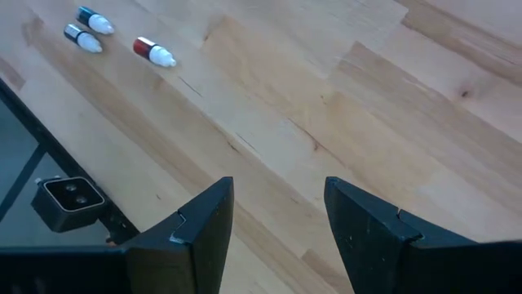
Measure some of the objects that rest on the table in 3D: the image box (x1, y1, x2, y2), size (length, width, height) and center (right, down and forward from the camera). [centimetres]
- red marker bottle: [133, 37, 177, 67], [4.3, 1.8, 2.0], [-10.8, -9.5, 27.2] cm

